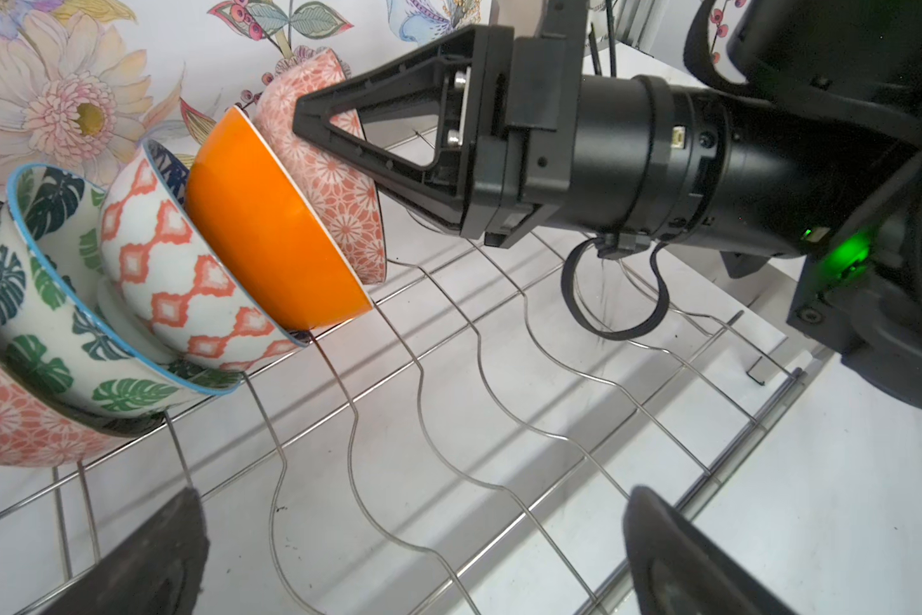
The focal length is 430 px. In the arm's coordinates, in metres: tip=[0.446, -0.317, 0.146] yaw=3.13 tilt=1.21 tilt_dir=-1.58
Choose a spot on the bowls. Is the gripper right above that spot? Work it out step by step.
Bowls: pixel (181, 269)
Where the gripper would land: (411, 604)
Error right in the picture ≈ -0.086 m
Error up in the picture ≈ 0.083 m
Picture right, in the arm's axes = (cos(yaw), sin(yaw)) = (cos(3.13), sin(3.13)) = (-1.000, 0.012)
Picture up, in the arm's axes = (-sin(yaw), cos(yaw)) = (-0.012, -1.000)
Move = error right × picture right + error up × picture up = -0.086 × (-1.000, 0.012) + 0.083 × (-0.012, -1.000) = (0.085, -0.084) m
New position = tip + move = (0.446, -0.317) + (0.085, -0.084) = (0.531, -0.401) m
Distance to move = √(0.085² + (-0.084)²) = 0.120 m
Lined up (within 0.02 m)? 0.120 ≥ 0.02, so no
